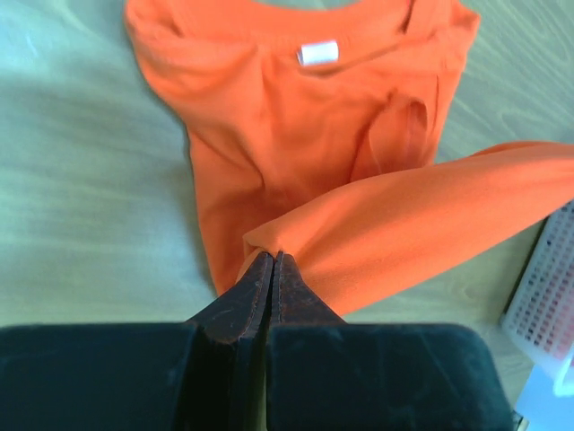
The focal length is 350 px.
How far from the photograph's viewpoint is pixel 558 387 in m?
0.470

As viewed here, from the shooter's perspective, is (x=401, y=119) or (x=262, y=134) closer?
(x=262, y=134)

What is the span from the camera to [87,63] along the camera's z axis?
0.185 metres

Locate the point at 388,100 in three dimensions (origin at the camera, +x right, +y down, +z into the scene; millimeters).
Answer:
(81, -98, 286)

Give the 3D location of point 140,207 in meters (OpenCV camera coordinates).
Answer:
(-0.095, -0.008, 0.222)

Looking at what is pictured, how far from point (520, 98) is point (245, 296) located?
1.421 feet

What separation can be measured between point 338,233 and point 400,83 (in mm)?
184

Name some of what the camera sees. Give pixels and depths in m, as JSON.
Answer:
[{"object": "cloth", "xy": [295, 144], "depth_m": 0.256}]

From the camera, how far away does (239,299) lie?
0.092 metres

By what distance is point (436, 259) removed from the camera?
0.203m

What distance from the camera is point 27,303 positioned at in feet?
0.676

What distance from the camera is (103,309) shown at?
0.754 ft

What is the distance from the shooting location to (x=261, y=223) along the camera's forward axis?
25.1 centimetres

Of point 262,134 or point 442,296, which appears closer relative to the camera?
point 262,134

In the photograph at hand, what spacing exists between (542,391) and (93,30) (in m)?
0.938

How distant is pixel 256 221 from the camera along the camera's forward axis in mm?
250

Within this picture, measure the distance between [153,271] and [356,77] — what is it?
0.673 feet

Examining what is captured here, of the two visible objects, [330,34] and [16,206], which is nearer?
[16,206]
